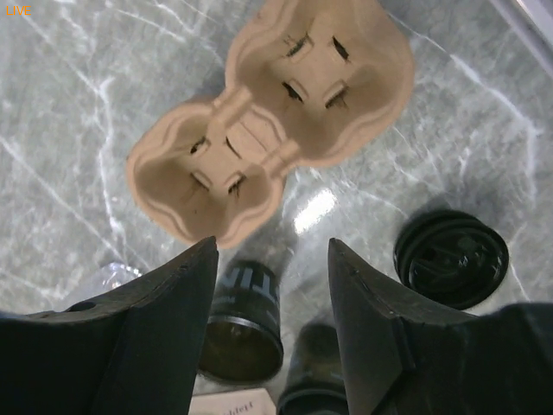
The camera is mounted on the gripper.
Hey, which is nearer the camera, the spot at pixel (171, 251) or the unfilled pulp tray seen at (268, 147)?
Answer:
the unfilled pulp tray seen at (268, 147)
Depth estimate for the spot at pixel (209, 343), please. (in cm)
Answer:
30.5 centimetres
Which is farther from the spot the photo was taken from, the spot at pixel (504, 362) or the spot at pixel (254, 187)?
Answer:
the spot at pixel (254, 187)
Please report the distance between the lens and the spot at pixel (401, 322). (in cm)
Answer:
6.2 centimetres
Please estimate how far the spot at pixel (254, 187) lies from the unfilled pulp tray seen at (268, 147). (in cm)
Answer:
4.7 centimetres
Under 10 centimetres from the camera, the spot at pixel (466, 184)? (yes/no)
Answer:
no
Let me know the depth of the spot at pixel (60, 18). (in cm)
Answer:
27.0 centimetres
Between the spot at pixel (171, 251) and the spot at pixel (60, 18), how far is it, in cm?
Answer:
23.0 centimetres
